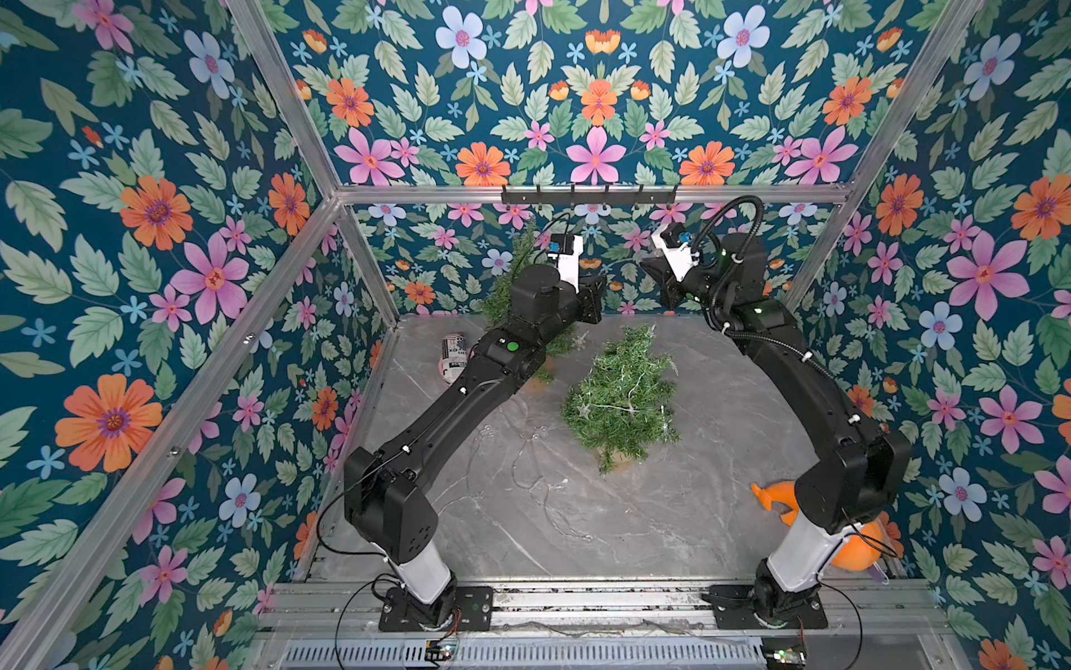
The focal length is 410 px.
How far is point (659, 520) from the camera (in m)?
0.860
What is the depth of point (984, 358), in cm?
67.5
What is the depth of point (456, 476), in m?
0.921
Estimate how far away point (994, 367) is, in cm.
65.9
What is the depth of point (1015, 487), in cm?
63.1
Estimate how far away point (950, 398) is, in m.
0.739
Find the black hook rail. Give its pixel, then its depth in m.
(641, 197), 0.934 m
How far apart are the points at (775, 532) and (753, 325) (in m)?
0.518
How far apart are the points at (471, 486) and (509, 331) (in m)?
0.469
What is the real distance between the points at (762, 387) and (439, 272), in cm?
92.7
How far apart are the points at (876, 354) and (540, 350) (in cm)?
79.9
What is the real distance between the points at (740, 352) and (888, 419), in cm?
53.0
